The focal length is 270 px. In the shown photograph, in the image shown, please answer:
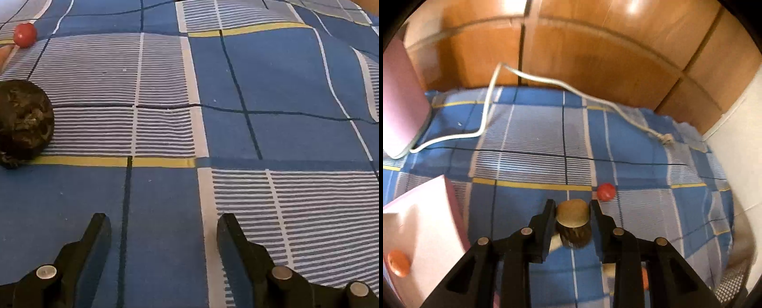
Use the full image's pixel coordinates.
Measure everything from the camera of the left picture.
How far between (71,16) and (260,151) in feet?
0.826

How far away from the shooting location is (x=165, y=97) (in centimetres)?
19.0

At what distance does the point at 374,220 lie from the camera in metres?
0.142

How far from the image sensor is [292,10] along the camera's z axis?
332 millimetres

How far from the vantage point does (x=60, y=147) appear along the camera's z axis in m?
0.153

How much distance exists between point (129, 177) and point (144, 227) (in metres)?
0.031

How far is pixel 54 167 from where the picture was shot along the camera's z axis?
14.3 centimetres

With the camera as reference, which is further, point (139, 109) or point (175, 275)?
point (139, 109)

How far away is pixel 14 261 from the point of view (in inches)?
4.11

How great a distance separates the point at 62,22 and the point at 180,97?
17.8 centimetres

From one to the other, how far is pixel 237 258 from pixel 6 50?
0.262 meters

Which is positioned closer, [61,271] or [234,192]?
[61,271]

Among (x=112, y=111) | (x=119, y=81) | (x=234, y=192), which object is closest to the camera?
(x=234, y=192)

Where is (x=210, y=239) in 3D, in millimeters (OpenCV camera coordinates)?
(10, 41, 127)

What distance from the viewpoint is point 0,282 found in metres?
0.095

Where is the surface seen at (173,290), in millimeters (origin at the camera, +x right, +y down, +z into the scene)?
(-6, 59, 109)

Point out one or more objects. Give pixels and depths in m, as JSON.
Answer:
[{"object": "blue plaid bedsheet", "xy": [258, 112], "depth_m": 0.191}]

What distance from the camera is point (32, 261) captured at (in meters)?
0.107
